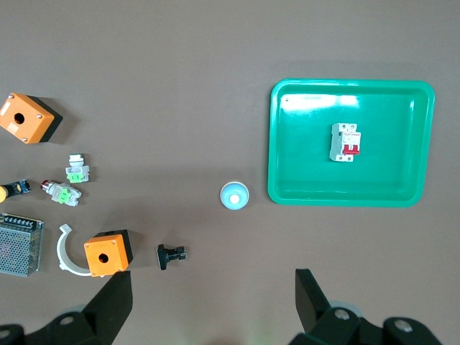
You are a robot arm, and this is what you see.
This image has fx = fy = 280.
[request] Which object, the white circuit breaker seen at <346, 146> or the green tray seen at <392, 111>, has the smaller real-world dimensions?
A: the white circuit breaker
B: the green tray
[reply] A
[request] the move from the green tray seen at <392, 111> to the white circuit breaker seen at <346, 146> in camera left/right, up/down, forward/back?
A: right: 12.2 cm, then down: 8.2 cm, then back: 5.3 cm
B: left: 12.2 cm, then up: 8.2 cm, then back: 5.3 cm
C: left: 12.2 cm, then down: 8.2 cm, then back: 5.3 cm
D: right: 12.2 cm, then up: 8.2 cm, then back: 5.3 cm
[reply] C
